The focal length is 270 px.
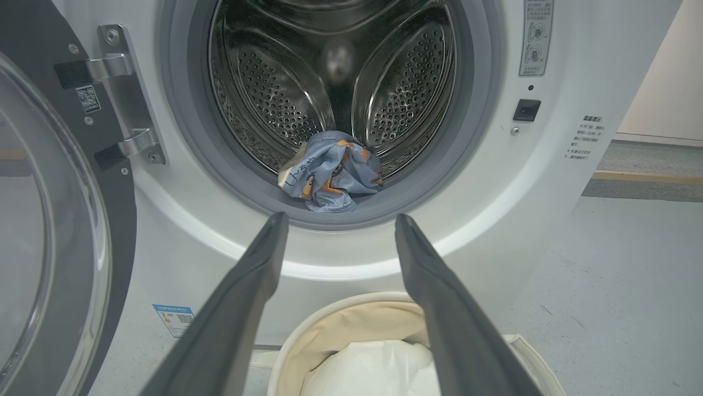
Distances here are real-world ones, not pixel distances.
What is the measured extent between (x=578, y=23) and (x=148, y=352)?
821 mm

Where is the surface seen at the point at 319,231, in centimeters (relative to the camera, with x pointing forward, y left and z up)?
(37.2, 4.2, -5.4)

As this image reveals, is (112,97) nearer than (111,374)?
Yes

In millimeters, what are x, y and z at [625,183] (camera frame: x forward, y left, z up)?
(1041, -1107, 38)

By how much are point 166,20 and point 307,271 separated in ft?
1.091

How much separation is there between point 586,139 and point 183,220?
0.470 meters

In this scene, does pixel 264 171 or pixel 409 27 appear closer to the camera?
pixel 264 171

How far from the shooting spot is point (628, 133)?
49.89 inches

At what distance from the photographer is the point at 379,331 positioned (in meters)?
0.434

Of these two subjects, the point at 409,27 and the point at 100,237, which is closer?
the point at 100,237

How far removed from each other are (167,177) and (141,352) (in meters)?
0.446

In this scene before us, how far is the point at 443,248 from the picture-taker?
1.199ft

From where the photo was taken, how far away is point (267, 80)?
594mm

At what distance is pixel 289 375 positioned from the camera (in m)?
0.339

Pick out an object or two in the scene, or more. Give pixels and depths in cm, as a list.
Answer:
- drum (263,83): 59.7 cm

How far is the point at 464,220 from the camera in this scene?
1.144ft

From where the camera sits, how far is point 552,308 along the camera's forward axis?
0.640 meters

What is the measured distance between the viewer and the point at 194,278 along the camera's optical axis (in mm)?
401
